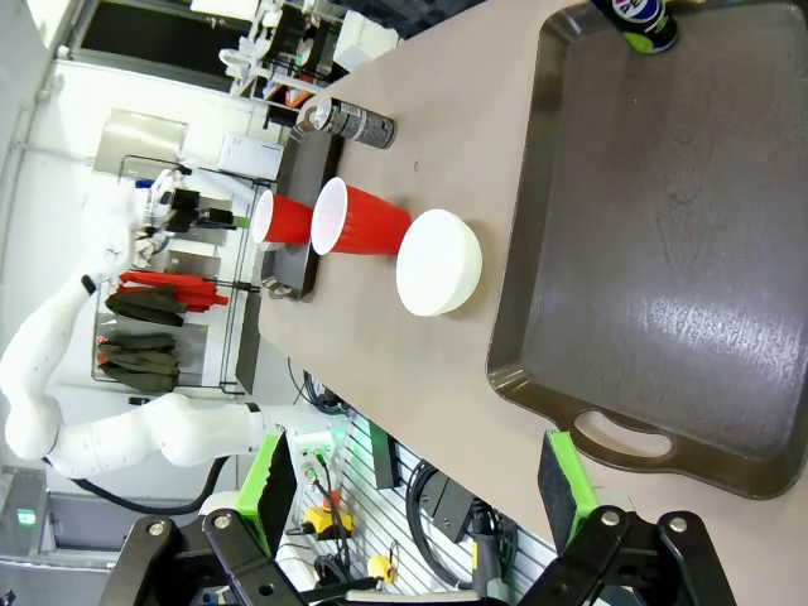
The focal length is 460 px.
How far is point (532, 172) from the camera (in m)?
0.40
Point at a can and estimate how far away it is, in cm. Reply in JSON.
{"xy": [341, 119], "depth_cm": 60.0}
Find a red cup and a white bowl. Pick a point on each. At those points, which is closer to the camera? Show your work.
Red cup: at (355, 221), depth ≈ 52.7 cm
White bowl: at (438, 268), depth ≈ 45.2 cm
Compare the depths: 45.2 < 52.7
Answer: white bowl
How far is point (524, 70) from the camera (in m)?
0.44
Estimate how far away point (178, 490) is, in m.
3.74
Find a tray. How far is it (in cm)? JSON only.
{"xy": [652, 312], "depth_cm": 30.8}
